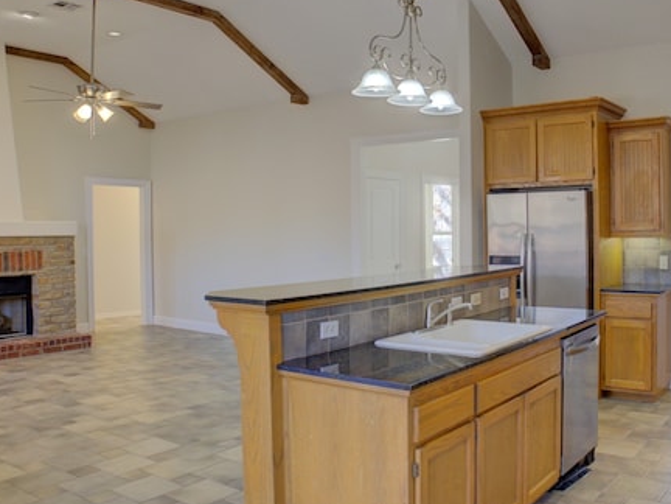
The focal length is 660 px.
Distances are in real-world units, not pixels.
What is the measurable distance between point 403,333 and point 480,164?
2.83 m

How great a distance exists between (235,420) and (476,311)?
2.08 metres

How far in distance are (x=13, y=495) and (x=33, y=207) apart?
562cm

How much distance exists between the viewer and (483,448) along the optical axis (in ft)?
8.49

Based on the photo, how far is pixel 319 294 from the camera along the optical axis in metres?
2.68

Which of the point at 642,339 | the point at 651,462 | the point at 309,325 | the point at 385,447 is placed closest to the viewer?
the point at 385,447

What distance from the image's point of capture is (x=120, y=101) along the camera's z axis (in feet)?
20.2

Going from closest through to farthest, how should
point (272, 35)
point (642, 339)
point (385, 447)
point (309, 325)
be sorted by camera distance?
point (385, 447) → point (309, 325) → point (642, 339) → point (272, 35)

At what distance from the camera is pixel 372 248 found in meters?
7.57

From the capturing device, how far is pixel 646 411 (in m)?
4.78

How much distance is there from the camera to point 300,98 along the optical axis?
767cm

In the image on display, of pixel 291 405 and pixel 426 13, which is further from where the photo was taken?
pixel 426 13

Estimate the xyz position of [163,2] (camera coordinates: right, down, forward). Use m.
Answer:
(-1.59, -2.32, 6.22)

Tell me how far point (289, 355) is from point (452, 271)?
163 cm

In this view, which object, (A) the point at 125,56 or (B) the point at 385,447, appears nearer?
(B) the point at 385,447

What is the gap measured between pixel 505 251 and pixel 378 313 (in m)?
2.70

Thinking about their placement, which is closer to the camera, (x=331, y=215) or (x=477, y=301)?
(x=477, y=301)

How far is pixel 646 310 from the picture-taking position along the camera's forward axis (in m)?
4.94

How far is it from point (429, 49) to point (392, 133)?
1048mm

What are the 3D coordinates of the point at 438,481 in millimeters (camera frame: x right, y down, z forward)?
(364, 803, 2323)

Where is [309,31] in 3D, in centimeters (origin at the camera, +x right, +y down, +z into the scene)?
(-25, -216, 648)

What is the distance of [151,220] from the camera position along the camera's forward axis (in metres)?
9.74

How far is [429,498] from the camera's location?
7.45 feet
